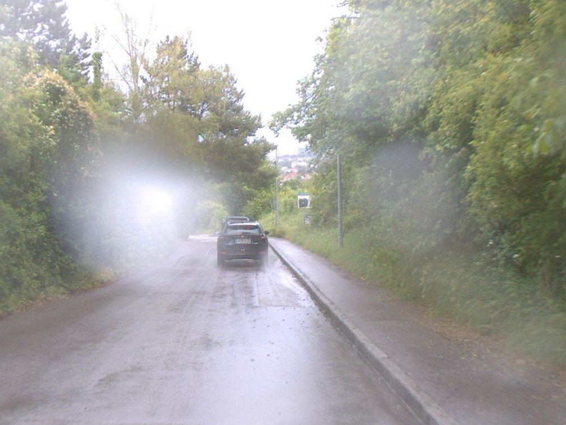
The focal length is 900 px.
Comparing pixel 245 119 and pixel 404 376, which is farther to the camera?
pixel 245 119

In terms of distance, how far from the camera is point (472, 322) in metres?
11.6

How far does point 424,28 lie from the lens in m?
13.3

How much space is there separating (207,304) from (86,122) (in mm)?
4088

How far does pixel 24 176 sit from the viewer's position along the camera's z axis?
16.7 m

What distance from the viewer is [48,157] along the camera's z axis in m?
17.3

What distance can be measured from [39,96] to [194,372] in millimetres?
7079

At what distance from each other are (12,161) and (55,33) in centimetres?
3840

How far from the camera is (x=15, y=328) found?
12.8m

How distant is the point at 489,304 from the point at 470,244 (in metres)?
2.19

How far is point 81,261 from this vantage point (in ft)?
61.0

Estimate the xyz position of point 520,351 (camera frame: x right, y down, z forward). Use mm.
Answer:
(2497, 1388, 9563)

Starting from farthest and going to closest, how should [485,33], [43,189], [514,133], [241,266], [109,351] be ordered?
[241,266]
[43,189]
[485,33]
[109,351]
[514,133]

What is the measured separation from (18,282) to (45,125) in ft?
8.73

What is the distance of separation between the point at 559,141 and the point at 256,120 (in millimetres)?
52171

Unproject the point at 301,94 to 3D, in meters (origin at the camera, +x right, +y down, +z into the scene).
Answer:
(0.50, -3.01, 24.25)

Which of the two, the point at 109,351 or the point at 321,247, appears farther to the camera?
the point at 321,247

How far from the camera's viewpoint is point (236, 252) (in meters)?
29.8

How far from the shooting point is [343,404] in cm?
801

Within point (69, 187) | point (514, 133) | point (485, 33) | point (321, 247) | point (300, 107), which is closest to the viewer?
point (514, 133)

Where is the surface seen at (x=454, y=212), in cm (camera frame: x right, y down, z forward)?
(271, 0, 1435)

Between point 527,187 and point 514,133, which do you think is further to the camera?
point 527,187

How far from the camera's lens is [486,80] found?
10576 mm
